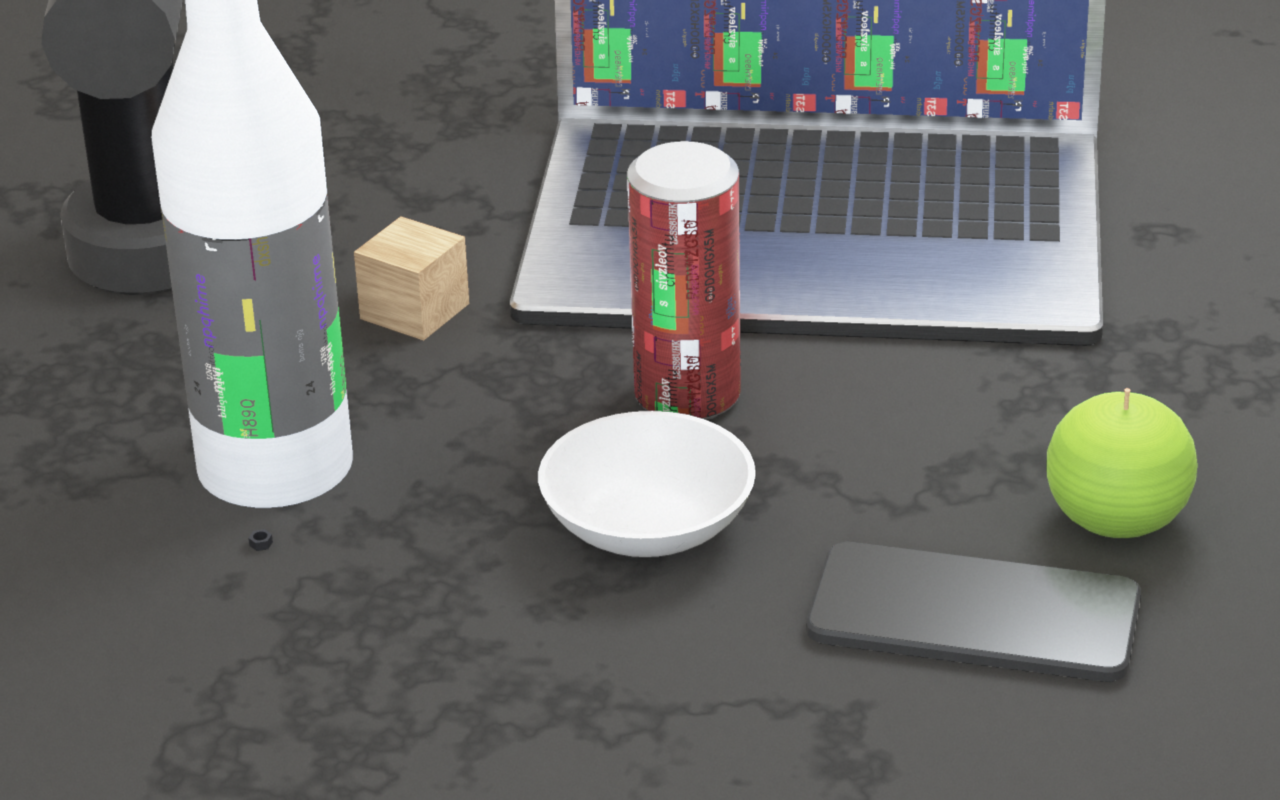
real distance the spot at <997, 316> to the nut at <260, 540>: 0.40 metres
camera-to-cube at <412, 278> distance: 1.52 metres
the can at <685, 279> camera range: 1.42 metres
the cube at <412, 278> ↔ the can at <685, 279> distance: 0.17 metres
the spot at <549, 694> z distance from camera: 1.30 metres
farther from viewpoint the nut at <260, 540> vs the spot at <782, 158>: the spot at <782, 158>
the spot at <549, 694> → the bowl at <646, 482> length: 0.16 metres
